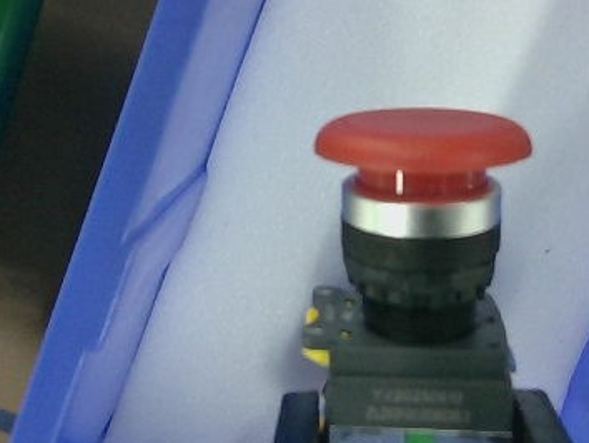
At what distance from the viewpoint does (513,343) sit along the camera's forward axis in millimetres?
319

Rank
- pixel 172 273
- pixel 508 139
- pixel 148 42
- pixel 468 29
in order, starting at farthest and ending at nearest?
pixel 172 273
pixel 468 29
pixel 148 42
pixel 508 139

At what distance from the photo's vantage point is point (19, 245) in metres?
0.347

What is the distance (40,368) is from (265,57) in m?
0.143

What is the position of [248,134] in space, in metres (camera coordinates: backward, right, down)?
(-0.302, -0.018, -0.034)

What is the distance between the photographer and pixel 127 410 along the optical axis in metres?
0.326

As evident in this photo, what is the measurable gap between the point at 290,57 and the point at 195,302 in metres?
0.105

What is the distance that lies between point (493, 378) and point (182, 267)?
0.193 m

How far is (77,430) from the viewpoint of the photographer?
247 millimetres

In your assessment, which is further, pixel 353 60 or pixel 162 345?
pixel 162 345

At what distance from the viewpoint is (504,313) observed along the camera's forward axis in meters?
0.316

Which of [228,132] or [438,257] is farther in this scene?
[228,132]

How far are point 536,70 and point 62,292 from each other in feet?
0.635

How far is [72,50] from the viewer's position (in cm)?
32.7

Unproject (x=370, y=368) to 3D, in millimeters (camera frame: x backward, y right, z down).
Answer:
(-141, 14, 26)

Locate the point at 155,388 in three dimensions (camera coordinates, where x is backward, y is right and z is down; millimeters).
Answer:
(-325, -56, 67)

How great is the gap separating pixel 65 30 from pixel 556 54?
0.200m

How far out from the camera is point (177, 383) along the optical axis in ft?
1.065

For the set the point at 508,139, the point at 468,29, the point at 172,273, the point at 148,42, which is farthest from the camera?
the point at 172,273

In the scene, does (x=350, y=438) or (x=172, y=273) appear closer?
(x=350, y=438)

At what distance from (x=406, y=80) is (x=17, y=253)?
18.4cm

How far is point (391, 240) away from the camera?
13.8 centimetres

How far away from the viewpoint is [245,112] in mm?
300
